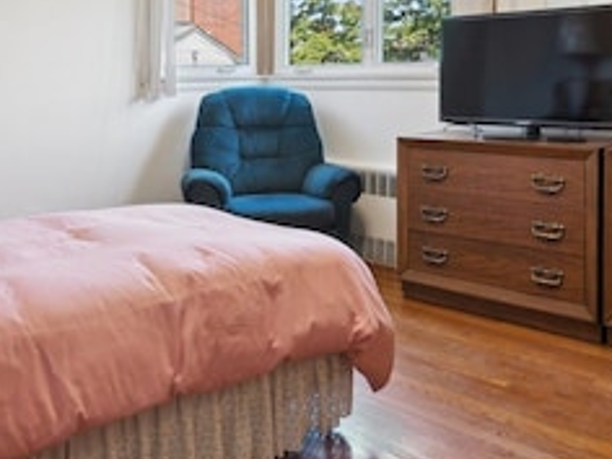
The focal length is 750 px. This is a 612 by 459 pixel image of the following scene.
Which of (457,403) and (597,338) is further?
(597,338)

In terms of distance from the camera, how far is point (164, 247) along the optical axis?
206 cm

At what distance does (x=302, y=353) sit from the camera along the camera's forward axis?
2.13 metres

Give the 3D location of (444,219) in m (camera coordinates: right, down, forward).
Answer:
(0.65, -0.07, 3.69)

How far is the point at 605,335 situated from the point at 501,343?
42 centimetres

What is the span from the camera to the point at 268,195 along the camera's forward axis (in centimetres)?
436

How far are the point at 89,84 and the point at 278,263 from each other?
95.7 inches

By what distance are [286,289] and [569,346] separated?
5.60 feet

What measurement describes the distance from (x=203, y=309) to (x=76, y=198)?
2456mm

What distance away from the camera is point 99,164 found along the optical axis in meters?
4.16

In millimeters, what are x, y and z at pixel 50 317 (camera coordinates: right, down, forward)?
(-559, 186, 1633)

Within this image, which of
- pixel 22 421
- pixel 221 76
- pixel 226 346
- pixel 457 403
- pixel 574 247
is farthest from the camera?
pixel 221 76

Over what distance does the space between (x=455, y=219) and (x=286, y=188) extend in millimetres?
1180

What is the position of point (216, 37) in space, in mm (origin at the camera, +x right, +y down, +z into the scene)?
(-598, -1275, 4807)

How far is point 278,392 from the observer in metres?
2.22

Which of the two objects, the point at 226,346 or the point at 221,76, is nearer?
the point at 226,346

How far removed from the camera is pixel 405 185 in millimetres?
3807

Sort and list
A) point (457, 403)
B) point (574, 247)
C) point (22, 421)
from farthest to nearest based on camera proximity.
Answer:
1. point (574, 247)
2. point (457, 403)
3. point (22, 421)

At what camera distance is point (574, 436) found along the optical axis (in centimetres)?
254

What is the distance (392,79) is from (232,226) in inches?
90.2

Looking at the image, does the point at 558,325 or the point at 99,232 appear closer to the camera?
the point at 99,232

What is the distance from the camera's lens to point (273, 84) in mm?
4978

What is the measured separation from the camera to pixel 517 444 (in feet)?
8.15
